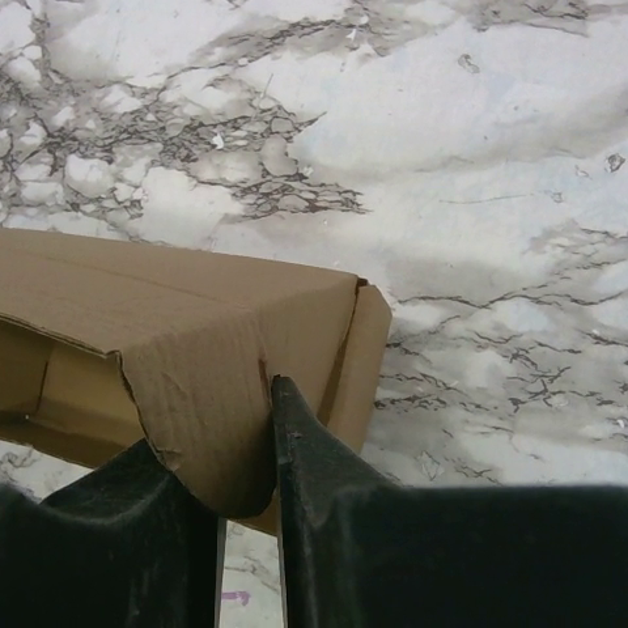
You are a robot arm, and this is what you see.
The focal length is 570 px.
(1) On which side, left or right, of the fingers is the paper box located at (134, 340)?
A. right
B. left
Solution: B
